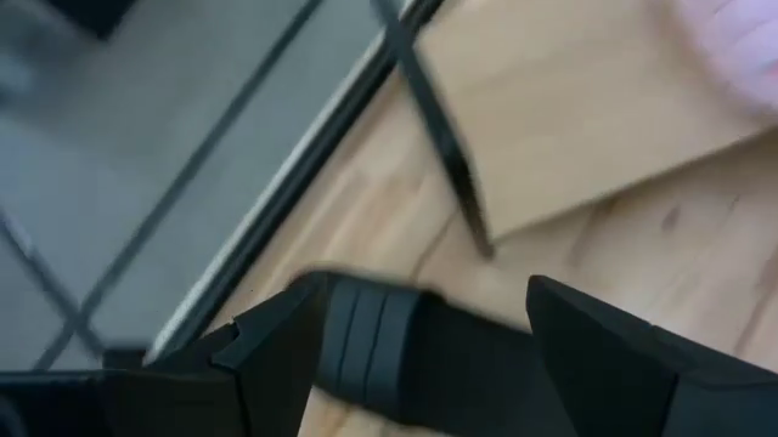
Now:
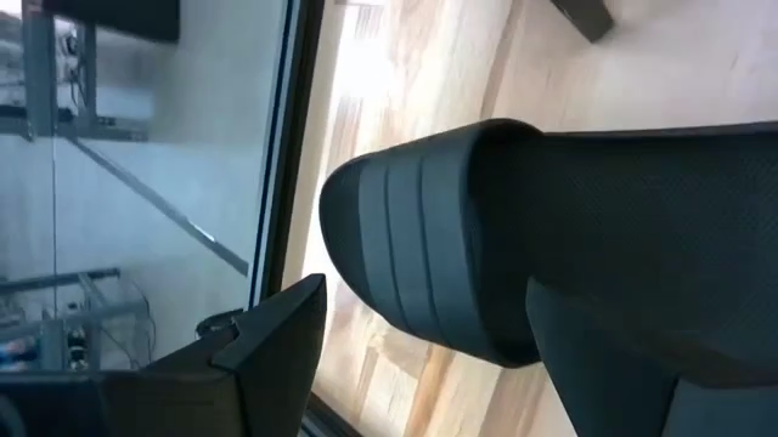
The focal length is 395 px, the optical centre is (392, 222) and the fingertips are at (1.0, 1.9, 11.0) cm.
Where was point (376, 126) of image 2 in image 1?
[344, 243]
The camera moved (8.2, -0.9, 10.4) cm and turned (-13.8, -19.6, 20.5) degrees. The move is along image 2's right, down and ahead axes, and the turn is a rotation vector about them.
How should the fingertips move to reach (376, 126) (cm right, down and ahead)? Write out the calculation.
Match in image 1: (344, 243)
Lens distortion: small
With the camera's turn undone = (344, 243) rotated by (13.8, 19.6, -20.5) degrees = (472, 139)
Shift in x = 472 - 376 = 96 px
Pixels from centre = 472 - 392 = 80 px
Depth = (focal length · move right - pixels from centre · move ahead) / shift = (395 · 8.2 - 80 · 10.4) / 96 = (3239 - 832) / 96 = 2407 / 96 = 25.1 cm
Right of the camera = (x - centre x) · depth / focal length = (376 - 392) · 25.1 / 395 = -1.0 cm
Down from the camera = (y - centre y) · depth / focal length = (126 - 222) · 25.1 / 395 = -6.1 cm
Offset = (right, down, depth) - fingertips = (-1.0, -6.1, 25.1) - (1.0, 1.9, 11.0) = (-2.0, -8.0, 14.1) cm
Is that point where the fingertips would close? no
